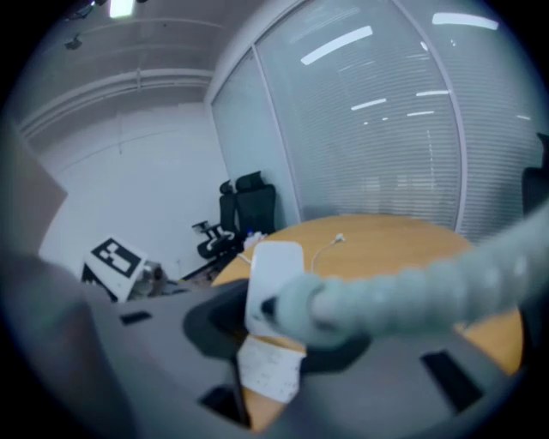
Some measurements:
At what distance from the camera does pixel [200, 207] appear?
From where the picture was taken, pixel [200, 207] is about 166.8 cm away.
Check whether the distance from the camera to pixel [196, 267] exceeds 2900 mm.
nope
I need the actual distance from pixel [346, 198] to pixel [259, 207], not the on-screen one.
The distance of pixel [346, 198] from pixel [259, 207] is about 75.3 cm.
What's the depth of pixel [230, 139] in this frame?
In camera coordinates, pixel [230, 139] has a depth of 139.2 cm.
